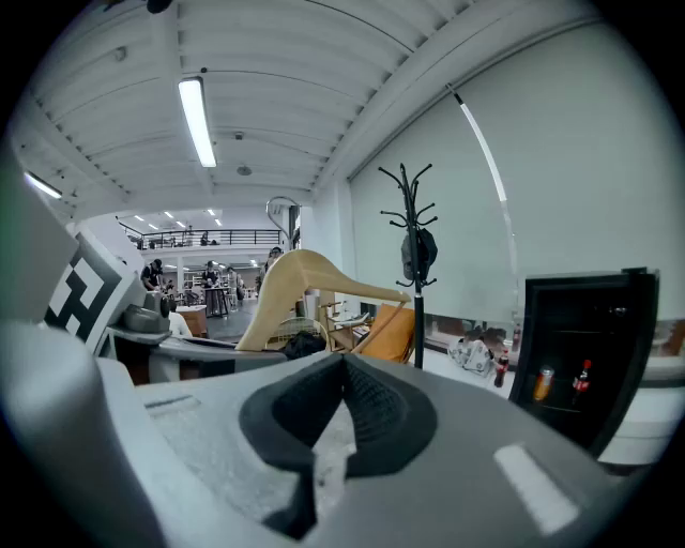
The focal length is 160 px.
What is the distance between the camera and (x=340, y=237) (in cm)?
218.3

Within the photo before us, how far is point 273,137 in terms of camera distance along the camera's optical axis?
63.77 inches

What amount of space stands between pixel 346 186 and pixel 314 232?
1207mm

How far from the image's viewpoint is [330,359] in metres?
0.098

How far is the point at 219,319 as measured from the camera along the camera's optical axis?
329.2cm

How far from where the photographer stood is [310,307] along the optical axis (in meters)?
3.116

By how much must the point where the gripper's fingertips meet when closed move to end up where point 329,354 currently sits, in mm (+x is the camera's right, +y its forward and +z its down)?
(-3, -3, 2)

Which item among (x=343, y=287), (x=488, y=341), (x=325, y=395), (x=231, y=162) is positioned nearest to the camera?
(x=325, y=395)

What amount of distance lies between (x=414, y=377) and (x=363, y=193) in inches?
88.35

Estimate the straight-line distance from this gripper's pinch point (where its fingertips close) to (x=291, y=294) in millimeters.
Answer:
78

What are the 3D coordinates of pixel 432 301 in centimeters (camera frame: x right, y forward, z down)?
(70.6, 118.5, 22.0)

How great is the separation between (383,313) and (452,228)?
2.844 ft

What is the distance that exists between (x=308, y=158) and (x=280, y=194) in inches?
40.00

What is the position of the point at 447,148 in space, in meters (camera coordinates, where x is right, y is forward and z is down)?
(0.807, 0.942, -0.976)

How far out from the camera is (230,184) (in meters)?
2.431

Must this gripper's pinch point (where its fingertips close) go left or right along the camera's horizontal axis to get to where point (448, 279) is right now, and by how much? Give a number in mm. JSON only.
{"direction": "right", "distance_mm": 776}

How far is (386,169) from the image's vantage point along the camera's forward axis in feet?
5.174

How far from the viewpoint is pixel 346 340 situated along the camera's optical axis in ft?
5.018

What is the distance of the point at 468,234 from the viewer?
923 millimetres

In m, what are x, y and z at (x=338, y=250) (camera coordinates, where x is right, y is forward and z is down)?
(-0.073, 2.220, -0.314)

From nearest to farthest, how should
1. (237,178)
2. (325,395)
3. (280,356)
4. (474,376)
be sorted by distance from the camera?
1. (325,395)
2. (280,356)
3. (474,376)
4. (237,178)

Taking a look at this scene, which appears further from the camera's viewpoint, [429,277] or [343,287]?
[429,277]

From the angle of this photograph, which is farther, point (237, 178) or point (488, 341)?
point (237, 178)

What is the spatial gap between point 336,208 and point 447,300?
6.073 feet

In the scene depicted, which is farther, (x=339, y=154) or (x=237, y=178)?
(x=237, y=178)

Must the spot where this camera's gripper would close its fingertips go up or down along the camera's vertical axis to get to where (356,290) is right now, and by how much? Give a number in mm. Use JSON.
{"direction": "up", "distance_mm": 29}

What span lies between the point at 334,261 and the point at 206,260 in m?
5.168
